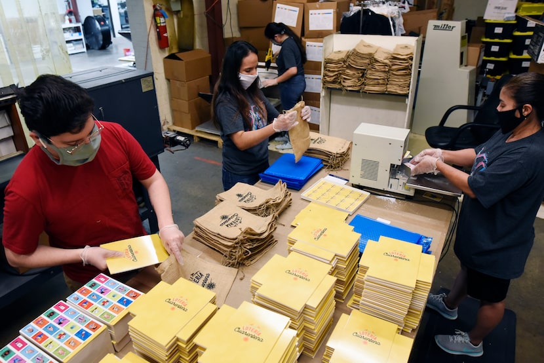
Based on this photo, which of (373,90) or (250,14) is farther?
(250,14)

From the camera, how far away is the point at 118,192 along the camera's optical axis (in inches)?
62.1

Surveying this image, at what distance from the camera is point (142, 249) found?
148 cm

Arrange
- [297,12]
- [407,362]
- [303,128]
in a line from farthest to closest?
[297,12] → [303,128] → [407,362]

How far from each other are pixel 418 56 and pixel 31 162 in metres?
3.49

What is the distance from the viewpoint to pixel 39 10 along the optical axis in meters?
3.73

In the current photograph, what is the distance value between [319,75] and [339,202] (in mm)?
3189

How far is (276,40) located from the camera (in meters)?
4.31

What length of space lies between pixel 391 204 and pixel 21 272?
2.34 meters

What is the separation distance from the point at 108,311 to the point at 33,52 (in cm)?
368

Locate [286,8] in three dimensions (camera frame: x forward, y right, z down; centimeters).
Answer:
(478, 19, -224)

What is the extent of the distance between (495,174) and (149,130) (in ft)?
8.08

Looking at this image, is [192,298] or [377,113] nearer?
[192,298]

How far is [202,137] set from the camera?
518 cm

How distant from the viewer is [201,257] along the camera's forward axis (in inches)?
66.6

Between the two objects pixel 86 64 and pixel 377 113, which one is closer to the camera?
pixel 377 113

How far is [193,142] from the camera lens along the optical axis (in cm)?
523

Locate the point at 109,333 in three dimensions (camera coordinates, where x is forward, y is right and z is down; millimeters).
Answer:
(1185, -520, 485)

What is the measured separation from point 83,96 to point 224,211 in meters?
0.82

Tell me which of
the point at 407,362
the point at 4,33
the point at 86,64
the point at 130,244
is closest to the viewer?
the point at 407,362

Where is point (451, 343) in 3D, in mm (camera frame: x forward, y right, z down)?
(2111, 1021, 920)

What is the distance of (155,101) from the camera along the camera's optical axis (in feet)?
9.82

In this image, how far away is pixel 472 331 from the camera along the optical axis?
205 centimetres
